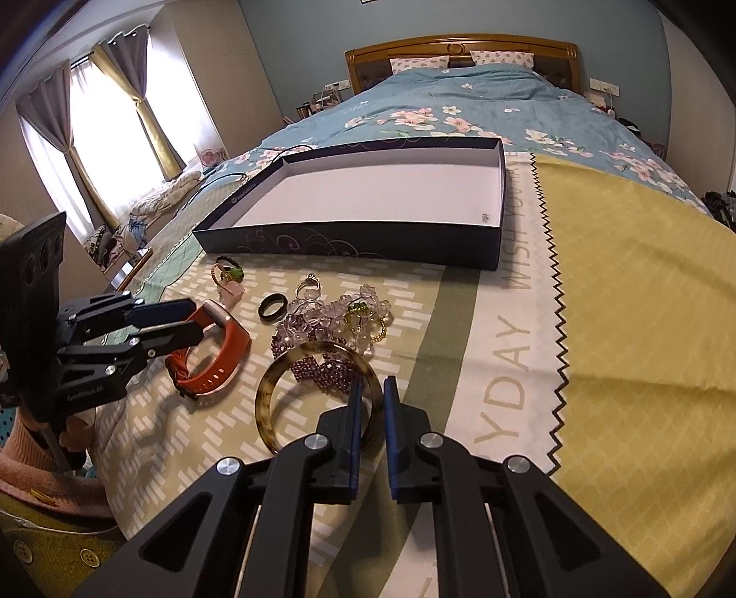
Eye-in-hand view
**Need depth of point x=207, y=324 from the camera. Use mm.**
177 mm, roughly.

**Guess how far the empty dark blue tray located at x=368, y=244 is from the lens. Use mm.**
I'd say 184 mm.

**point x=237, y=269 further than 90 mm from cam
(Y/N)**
Y

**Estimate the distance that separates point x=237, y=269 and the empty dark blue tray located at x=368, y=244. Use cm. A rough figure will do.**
Close to 12 cm.

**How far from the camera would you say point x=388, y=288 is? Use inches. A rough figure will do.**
Roughly 7 in from the viewpoint.

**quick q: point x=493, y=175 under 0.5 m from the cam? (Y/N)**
Y

